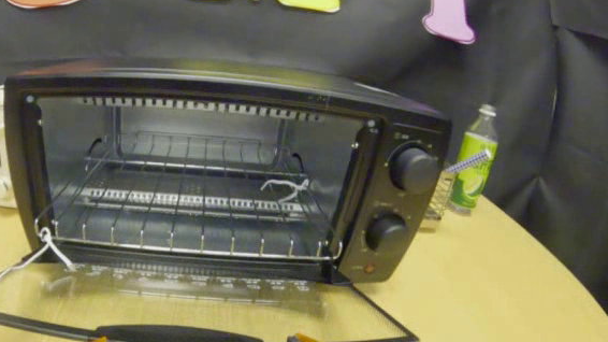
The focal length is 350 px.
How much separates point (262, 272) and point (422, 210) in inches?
5.78

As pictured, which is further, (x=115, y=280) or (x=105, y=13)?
(x=105, y=13)

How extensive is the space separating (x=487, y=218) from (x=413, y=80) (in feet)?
1.300

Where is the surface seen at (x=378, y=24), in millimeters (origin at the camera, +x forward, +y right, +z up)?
(730, 192, 380)

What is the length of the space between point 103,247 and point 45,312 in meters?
0.078

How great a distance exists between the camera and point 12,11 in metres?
0.507

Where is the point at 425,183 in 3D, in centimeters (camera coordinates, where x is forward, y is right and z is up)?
(25.4, 9.3, -0.8)

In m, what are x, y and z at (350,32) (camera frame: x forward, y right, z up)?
(0.724, 0.122, 0.347)

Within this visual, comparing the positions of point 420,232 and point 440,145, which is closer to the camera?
point 440,145

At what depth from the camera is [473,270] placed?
0.388m

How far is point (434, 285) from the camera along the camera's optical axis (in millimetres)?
337

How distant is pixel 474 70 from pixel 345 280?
2.551 feet

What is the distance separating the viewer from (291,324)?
243 mm

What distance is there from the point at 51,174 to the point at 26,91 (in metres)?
0.081

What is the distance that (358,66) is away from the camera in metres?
0.743

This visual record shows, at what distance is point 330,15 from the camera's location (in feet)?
2.324

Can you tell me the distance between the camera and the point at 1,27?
507 millimetres

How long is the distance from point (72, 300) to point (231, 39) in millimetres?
636

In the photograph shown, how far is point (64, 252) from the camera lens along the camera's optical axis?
222 millimetres

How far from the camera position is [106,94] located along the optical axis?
7.27 inches

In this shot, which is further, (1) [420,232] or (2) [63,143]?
(1) [420,232]

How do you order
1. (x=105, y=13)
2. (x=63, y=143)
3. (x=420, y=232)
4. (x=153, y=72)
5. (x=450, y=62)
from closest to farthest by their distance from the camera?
1. (x=153, y=72)
2. (x=63, y=143)
3. (x=420, y=232)
4. (x=105, y=13)
5. (x=450, y=62)

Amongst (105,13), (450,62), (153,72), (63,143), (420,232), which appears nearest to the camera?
(153,72)
